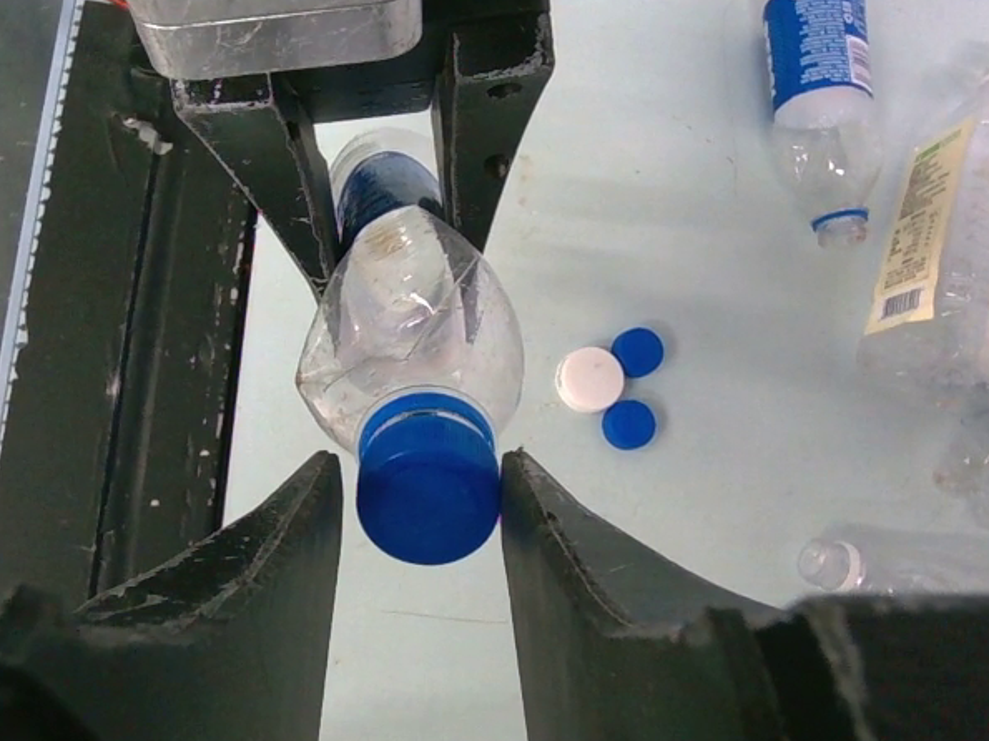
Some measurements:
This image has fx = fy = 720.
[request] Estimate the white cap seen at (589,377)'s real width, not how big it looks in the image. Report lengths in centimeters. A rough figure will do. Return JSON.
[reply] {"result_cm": 4}
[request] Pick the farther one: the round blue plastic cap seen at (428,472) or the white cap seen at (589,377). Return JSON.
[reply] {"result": "white cap"}
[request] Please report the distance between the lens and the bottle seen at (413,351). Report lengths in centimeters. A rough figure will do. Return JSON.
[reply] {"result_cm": 17}
